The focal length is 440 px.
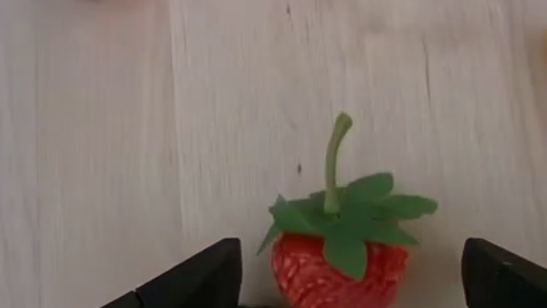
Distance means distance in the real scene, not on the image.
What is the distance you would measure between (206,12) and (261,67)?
26 millimetres

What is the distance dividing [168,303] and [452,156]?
8.3cm

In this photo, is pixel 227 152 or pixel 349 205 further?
pixel 227 152

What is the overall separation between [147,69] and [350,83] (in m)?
0.06

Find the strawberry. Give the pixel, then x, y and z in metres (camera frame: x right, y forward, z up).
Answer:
[338, 269], at (0.014, 0.091, -0.024)

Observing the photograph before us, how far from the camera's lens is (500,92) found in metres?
0.12

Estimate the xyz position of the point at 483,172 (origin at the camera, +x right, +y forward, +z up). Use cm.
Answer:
(5.6, 11.3, -0.5)

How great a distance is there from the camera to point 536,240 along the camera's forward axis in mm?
107

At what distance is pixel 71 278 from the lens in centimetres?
13.7

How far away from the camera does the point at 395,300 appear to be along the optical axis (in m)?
0.11

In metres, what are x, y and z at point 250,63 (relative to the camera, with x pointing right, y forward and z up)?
(-0.006, 0.135, 0.027)

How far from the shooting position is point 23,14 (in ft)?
0.52

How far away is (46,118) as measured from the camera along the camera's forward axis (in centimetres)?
14.9

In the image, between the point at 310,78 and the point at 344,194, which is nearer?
the point at 344,194

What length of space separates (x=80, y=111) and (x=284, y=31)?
0.228 ft

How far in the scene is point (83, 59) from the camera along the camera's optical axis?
150mm

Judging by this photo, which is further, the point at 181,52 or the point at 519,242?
the point at 181,52

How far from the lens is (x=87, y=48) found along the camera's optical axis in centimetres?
15.0
